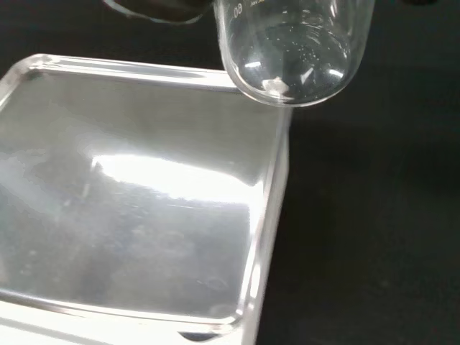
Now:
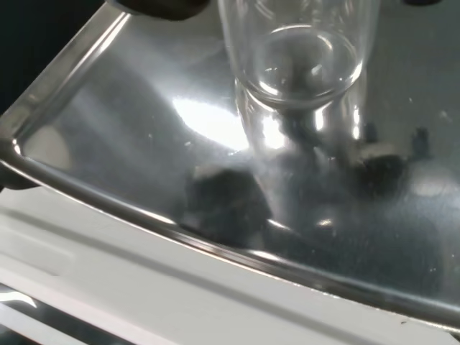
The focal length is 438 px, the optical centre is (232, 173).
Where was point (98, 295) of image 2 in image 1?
out of view
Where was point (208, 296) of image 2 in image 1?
[29, 335]
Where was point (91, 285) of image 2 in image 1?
out of view
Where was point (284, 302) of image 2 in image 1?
[80, 332]
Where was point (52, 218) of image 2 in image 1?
out of view
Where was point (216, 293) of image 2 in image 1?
[35, 332]
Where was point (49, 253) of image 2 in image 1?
out of view
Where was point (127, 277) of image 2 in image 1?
out of view
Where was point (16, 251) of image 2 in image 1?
out of view
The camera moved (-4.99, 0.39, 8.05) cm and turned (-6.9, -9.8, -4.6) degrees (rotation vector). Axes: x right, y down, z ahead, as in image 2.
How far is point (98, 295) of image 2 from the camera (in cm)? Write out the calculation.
Same point in image 1: out of view, so can't triangulate
Estimated depth ~ 13.7 cm
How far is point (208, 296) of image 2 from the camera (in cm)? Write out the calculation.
Same point in image 1: (29, 335)
Lens distortion: small
Corrected for the turn = (29, 335) rotated by (6.9, 9.8, 4.6) degrees = (110, 257)
Disparity in x = 110 - 208 = -98 px
Pixels from centre = 110 - 232 = -122 px
Depth = (focal length * move right - pixels from centre * move ahead) / disparity = (438 * (-4.99) - (-122) * 8.05) / (-98) = (-2185.62 - (-982.1)) / (-98) = -1203.52 / (-98) = 12.3 cm
